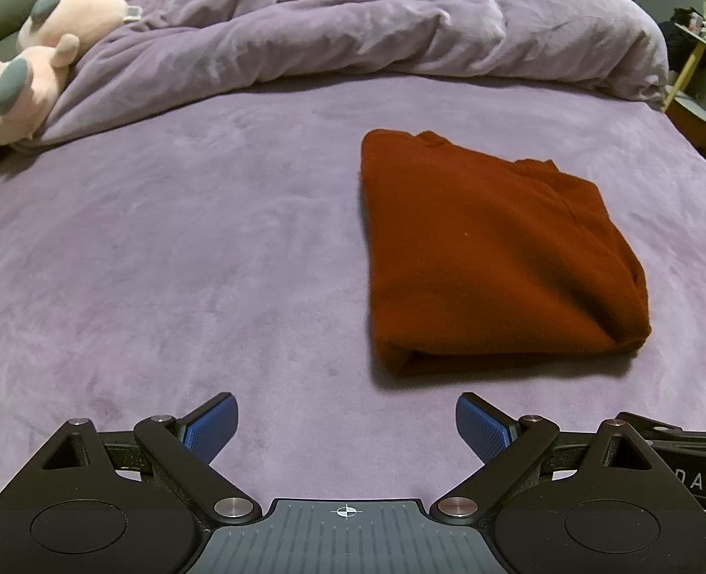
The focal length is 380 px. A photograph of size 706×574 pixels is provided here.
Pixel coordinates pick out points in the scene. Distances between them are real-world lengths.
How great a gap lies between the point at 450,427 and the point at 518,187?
0.674 ft

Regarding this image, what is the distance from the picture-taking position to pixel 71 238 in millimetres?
368

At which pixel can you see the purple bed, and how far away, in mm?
(166,275), 322 mm

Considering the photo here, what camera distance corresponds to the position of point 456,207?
0.267m

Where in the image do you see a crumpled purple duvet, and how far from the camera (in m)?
(369, 31), 0.508 m

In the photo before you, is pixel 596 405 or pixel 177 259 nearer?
pixel 596 405

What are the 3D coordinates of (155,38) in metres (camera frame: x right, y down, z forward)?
(-0.371, -0.481, 0.542)

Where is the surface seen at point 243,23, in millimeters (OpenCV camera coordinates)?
(-178, -442, 506)

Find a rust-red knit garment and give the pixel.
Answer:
(491,254)

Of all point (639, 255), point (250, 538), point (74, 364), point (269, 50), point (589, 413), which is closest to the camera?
point (250, 538)

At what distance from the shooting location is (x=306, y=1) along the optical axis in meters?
0.545

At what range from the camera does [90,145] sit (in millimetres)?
523

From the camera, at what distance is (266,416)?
0.237 m

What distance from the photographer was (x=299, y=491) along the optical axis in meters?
0.204

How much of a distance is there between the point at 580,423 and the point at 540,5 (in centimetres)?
66.8

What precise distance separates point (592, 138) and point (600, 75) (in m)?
0.243

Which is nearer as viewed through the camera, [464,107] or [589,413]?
[589,413]

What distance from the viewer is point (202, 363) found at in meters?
0.264

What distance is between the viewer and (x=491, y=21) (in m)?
0.502

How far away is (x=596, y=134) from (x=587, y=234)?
1.065ft

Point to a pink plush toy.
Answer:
(34, 66)
